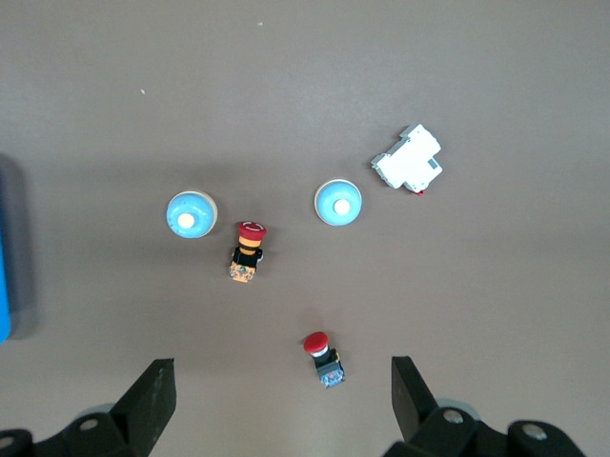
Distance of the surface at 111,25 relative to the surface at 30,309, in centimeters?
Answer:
About 39.9 centimeters apart.
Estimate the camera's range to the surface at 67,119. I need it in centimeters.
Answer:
46.0 centimeters from the camera.
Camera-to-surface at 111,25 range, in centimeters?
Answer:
43.7 centimeters.
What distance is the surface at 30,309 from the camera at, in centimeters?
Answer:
Maybe 51.6 centimeters.
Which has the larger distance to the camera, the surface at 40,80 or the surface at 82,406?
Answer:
It's the surface at 82,406.
